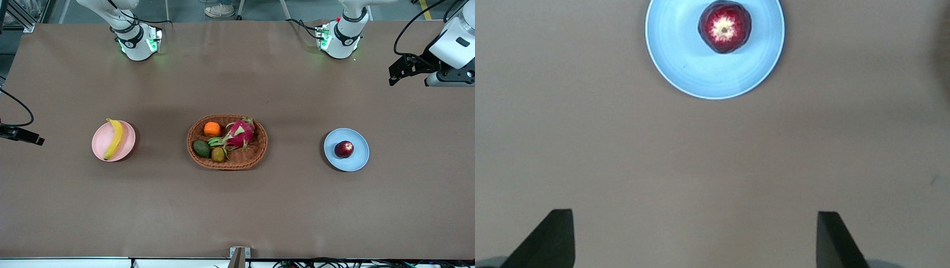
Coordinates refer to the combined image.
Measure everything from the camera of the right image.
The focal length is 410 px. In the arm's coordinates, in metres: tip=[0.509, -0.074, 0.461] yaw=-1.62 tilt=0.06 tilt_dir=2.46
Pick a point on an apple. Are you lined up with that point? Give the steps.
Apple: at (726, 25)
Spot straight below the gripper: (724, 80)
Error right in the image ~ 0.005 m
Error up in the image ~ 0.081 m
Image right, in the arm's axes = (cos(yaw), sin(yaw)) = (cos(-1.62), sin(-1.62)) = (-0.049, -0.999)
Image up, in the arm's axes = (-sin(yaw), cos(yaw)) = (0.999, -0.049)
Move = error right * image right + error up * image up = 0.005 * (-0.049, -0.999) + 0.081 * (0.999, -0.049) = (0.081, -0.009) m
New position = tip + move = (0.509, -0.074) + (0.081, -0.009) = (0.590, -0.083) m
Length of the move = sqrt(0.081**2 + (-0.009)**2) = 0.081 m
Lined up (within 0.02 m)? 0.081 >= 0.02, so no
